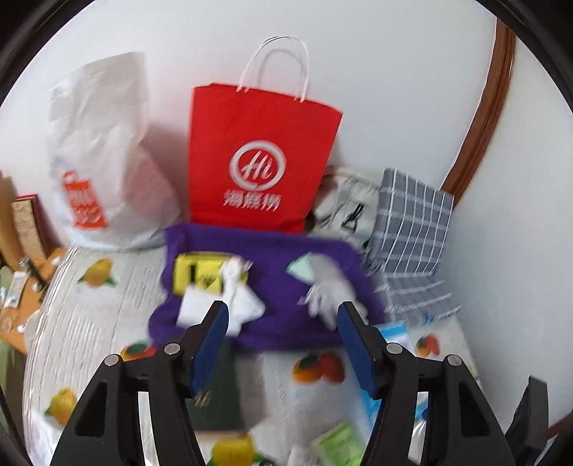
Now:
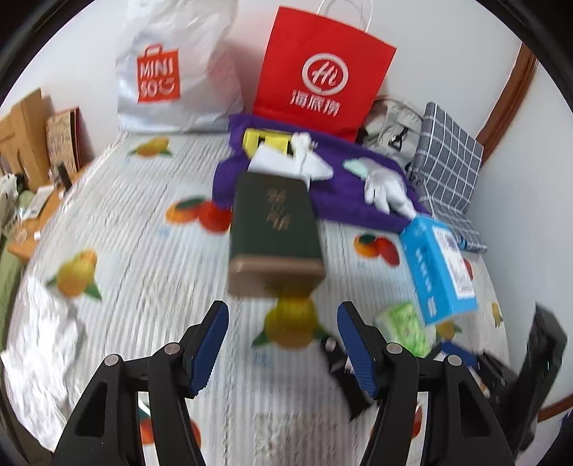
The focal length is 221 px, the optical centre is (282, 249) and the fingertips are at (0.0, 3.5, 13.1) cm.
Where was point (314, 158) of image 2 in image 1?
[244, 293]
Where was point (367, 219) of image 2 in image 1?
[310, 341]
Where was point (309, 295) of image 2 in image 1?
[248, 431]
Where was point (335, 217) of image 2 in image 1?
[274, 347]
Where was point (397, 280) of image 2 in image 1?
[339, 398]
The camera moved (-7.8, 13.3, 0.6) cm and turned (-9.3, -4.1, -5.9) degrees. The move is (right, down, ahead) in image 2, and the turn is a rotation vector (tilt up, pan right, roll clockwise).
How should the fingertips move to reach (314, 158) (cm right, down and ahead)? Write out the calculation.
Match in image 1: (244, 293)
Lens distortion: too large to triangulate
Depth ≈ 28.9 cm
Right of the camera ≈ 4.4 cm
Down from the camera ≈ -12.7 cm
From the fingertips = (right, down, depth) − fingertips = (4.4, -12.7, 28.9) − (0.0, 3.5, 13.1) = (4.4, -16.2, 15.8) cm
Is that point where the fingertips would close? no
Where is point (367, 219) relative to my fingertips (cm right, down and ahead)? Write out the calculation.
Match in image 1: (310, 341)
Lens distortion: too large to triangulate
Depth ≈ 29.6 cm
Right of the camera ≈ 12.1 cm
Down from the camera ≈ -4.3 cm
From the fingertips = (right, down, depth) − fingertips = (12.1, -4.3, 29.6) − (0.0, 3.5, 13.1) = (12.1, -7.8, 16.5) cm
Is that point where the fingertips would close? no
